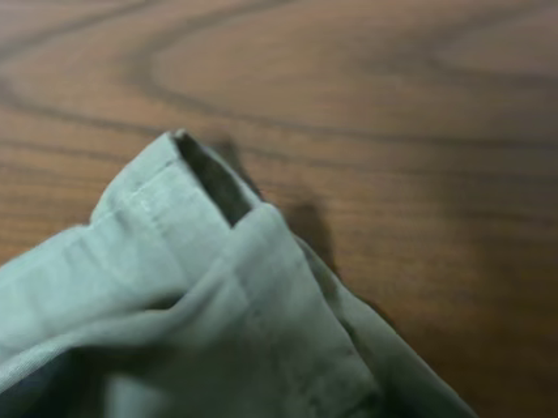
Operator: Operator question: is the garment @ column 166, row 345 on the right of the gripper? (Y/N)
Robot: N
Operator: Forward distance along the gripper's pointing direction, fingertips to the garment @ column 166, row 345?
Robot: 0.023 meters
